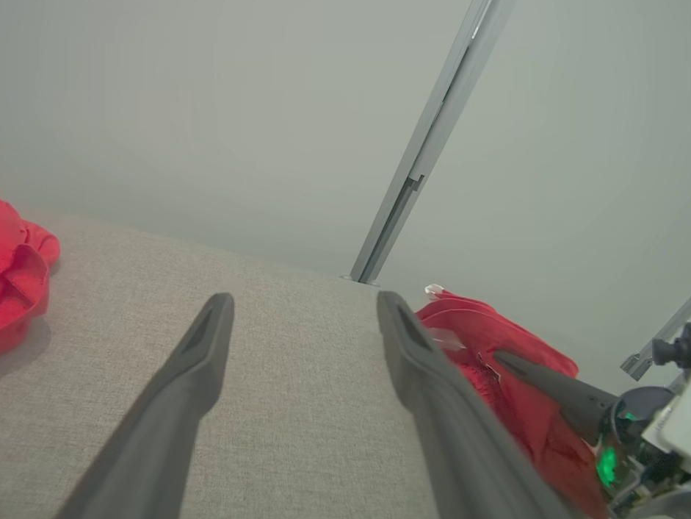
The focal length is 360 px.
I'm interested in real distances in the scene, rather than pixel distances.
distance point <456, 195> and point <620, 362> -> 791 millimetres
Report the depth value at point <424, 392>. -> 73 millimetres
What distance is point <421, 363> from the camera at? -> 77 millimetres
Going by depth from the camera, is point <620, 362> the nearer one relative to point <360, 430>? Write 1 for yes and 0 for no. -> 0
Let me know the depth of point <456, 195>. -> 771 millimetres
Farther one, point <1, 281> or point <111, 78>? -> Point <111, 78>
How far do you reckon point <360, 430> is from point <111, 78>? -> 605 millimetres
